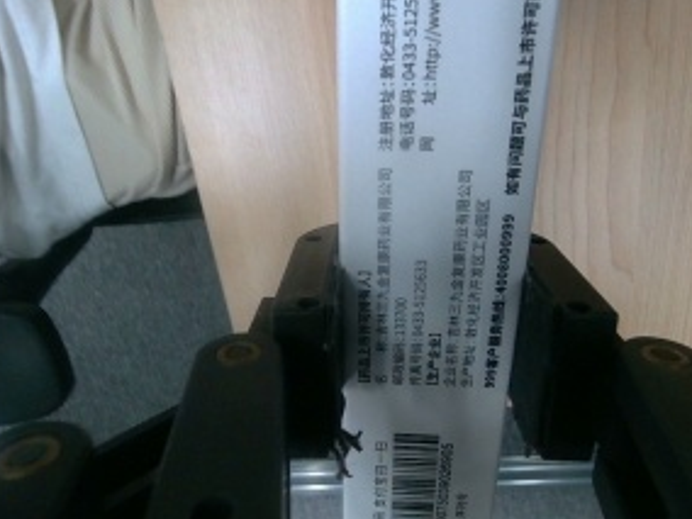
1. What's the z-distance of the point at (666, 84) from the camera?
27.3 centimetres
2. What's the z-distance of the point at (551, 196) from the camera?
30.3 centimetres
3. What's the z-distance of the point at (427, 374) from the camera?
9.4 centimetres
4. What's the z-distance of the point at (171, 320) from the camera?
106.3 centimetres
